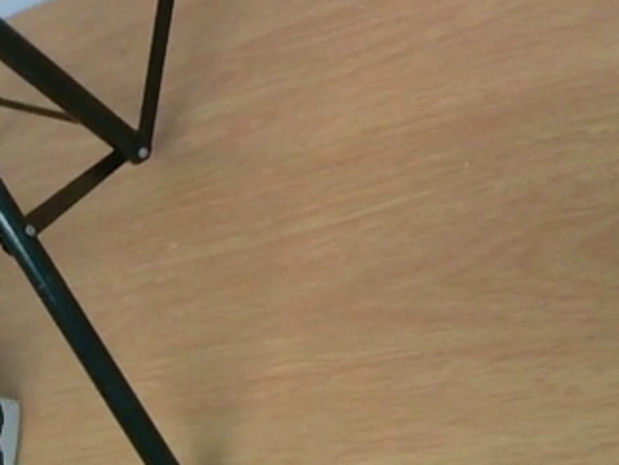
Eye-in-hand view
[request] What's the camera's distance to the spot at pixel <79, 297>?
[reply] 19.1 inches
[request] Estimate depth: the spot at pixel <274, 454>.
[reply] 14.6 inches
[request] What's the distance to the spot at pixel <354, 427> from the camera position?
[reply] 14.0 inches
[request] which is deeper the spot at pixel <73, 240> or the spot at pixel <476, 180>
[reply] the spot at pixel <73, 240>
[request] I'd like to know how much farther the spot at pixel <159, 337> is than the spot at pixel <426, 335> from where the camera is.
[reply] 3.2 inches
